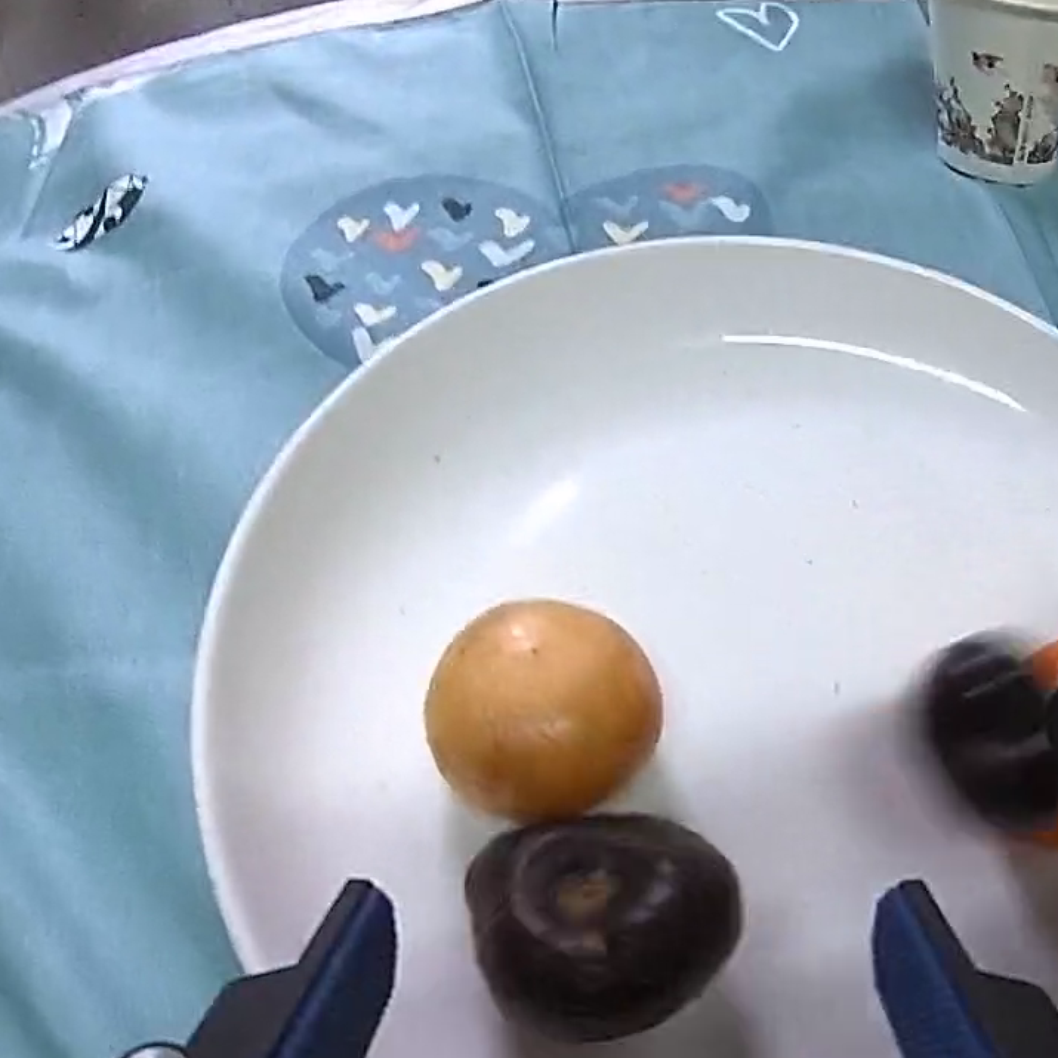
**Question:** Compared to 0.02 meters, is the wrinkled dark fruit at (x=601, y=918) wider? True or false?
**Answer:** true

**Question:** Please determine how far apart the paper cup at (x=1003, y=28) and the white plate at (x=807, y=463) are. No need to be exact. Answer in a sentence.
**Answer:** Measured in 3D, the distance from the paper cup at (x=1003, y=28) to the white plate at (x=807, y=463) is 0.20 meters.

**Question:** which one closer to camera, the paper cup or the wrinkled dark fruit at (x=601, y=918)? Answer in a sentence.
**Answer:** Between the paper cup and the wrinkled dark fruit at (x=601, y=918), the one that comes first in depth is the wrinkled dark fruit.

